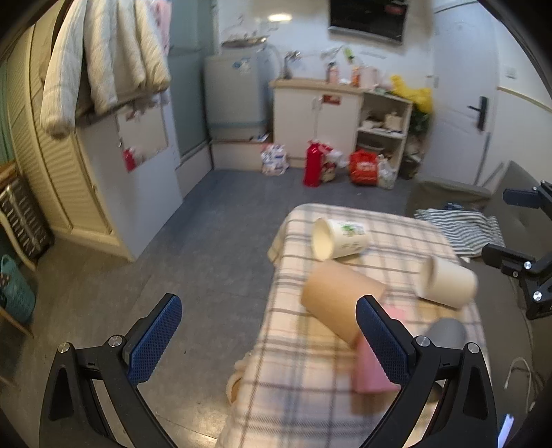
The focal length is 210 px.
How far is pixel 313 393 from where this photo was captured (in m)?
0.192

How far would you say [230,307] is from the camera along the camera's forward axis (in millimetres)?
845

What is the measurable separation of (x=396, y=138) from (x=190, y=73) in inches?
74.41

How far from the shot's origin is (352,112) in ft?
4.676

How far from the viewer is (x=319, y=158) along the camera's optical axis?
1449 millimetres

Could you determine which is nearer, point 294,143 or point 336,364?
point 336,364

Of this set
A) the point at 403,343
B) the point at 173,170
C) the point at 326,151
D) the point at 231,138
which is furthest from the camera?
the point at 231,138

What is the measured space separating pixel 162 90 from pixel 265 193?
1020 millimetres

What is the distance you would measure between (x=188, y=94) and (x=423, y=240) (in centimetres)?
171.6

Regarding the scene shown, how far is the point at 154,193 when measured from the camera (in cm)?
113.0

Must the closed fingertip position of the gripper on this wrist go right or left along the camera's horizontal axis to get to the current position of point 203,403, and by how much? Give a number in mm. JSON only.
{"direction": "left", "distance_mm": 222}

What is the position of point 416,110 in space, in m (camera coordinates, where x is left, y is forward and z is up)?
(-1.342, 1.311, 1.139)

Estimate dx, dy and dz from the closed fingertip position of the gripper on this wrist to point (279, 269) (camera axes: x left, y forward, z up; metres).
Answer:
(-0.020, 0.209, -0.019)

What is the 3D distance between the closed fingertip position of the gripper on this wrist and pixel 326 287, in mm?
116

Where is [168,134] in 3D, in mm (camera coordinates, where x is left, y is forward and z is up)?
(650, 1167, 666)

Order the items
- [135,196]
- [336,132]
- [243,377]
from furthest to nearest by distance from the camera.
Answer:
[336,132]
[135,196]
[243,377]

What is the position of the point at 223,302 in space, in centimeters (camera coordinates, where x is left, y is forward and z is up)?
(18.9, 86.6, -28.2)

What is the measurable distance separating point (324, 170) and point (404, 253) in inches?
53.42

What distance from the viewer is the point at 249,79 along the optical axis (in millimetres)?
1306

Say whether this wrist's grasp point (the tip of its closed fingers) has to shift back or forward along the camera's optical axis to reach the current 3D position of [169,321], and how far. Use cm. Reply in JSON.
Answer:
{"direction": "back", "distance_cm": 4.1}

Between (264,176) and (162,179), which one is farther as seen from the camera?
(264,176)

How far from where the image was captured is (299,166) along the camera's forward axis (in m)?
1.847

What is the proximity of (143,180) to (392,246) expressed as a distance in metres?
1.186

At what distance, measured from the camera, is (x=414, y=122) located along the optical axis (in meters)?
1.387

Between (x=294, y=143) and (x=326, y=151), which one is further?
(x=294, y=143)

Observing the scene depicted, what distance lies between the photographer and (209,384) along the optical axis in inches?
23.51

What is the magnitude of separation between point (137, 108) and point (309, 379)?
48.68 inches
